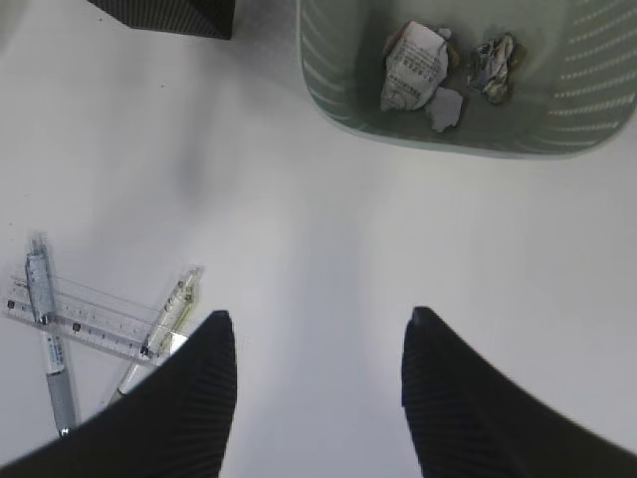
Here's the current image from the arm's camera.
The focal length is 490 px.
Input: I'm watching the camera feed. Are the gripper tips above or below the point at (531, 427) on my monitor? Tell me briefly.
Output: In the photo, the gripper tips are above the point at (531, 427).
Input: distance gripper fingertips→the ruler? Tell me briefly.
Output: Around 26.3 cm, I'd say.
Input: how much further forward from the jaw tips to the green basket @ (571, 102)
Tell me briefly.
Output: 16.7 cm from the fingertips.
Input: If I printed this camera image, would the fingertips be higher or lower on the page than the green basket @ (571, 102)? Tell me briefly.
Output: The fingertips are lower in the camera image.
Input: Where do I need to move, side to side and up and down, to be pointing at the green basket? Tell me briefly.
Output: The offset is 14.3 cm right and 2.1 cm up.
